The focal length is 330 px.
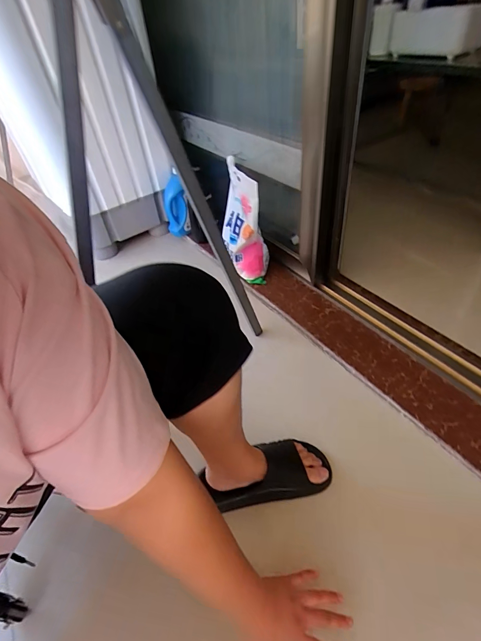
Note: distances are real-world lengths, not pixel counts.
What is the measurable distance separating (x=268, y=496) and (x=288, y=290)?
583 mm

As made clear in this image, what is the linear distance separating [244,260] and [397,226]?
0.738m

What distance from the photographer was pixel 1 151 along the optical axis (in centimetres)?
55.5

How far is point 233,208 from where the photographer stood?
1.008 metres

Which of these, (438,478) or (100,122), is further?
(100,122)

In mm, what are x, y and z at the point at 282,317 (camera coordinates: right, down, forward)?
(121, -10, 955)

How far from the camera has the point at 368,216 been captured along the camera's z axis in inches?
54.34

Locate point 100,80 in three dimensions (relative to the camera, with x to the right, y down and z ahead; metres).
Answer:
(-0.417, -0.713, 0.985)

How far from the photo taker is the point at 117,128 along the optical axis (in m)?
1.091

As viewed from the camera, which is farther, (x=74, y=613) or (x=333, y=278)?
(x=333, y=278)

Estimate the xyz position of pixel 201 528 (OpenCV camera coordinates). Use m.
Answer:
(-0.039, 0.207, 0.329)

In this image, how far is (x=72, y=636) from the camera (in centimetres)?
53.2

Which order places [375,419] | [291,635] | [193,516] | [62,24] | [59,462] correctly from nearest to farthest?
[59,462] < [193,516] < [62,24] < [291,635] < [375,419]

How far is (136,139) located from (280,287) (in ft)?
2.297

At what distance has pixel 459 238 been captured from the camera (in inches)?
48.53

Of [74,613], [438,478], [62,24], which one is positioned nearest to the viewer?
[62,24]

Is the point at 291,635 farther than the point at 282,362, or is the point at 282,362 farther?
the point at 282,362

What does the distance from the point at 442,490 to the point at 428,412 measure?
0.147 meters

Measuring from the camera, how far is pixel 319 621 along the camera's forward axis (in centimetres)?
44.6

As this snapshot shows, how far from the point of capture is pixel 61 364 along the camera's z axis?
0.224 m

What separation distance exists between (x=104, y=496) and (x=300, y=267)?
2.897 feet

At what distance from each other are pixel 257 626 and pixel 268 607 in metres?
0.025

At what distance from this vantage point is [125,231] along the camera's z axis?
1.259 metres
